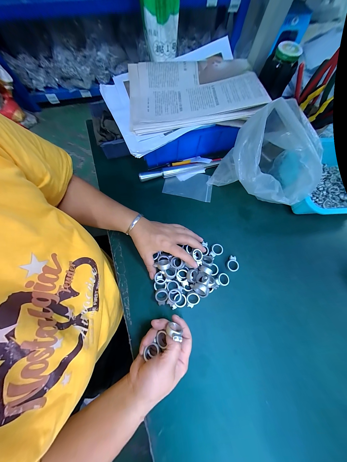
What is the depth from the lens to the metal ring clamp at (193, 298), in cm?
29.5
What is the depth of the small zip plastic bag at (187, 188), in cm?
38.7
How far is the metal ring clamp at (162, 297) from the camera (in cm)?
29.6
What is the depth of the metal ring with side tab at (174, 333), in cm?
23.1
